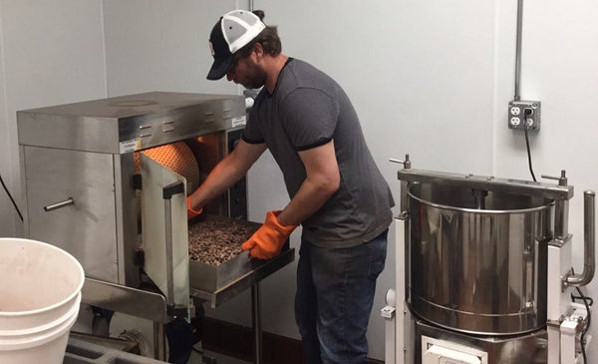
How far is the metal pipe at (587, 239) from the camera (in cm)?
185.2
